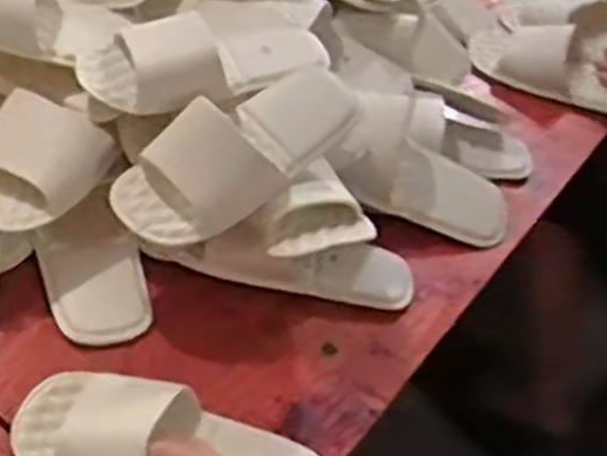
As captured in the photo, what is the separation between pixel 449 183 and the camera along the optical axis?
3.046ft

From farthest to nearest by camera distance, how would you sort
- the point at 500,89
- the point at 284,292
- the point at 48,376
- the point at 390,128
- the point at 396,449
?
the point at 396,449, the point at 500,89, the point at 390,128, the point at 284,292, the point at 48,376

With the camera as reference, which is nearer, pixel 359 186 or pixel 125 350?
pixel 125 350

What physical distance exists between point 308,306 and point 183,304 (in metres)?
0.110

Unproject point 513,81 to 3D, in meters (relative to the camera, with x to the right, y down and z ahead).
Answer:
(0.247, -0.175, 1.118)

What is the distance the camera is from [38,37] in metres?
0.757

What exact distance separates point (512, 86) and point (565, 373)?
0.394 m

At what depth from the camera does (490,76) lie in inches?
44.21

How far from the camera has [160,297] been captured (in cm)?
78.1

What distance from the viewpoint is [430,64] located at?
109.9 centimetres

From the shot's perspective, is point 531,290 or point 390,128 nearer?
point 390,128

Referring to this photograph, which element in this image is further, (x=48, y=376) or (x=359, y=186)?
(x=359, y=186)

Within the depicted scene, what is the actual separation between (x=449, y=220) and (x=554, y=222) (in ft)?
0.934

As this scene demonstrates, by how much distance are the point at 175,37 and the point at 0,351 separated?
300 millimetres

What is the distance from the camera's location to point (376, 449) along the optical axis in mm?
1244

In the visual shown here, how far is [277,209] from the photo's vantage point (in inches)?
29.71

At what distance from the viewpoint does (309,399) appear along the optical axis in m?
0.752

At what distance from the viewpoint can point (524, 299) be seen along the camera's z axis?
123.4 cm

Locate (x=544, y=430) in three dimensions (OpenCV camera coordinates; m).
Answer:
(0.321, 0.272, 1.308)

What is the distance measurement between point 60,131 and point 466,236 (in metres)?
0.402

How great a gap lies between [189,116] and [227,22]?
0.501 feet

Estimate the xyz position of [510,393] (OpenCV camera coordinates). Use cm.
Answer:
(27.7, 22.3, 130.5)

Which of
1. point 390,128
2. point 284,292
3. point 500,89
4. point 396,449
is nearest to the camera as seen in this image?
point 284,292
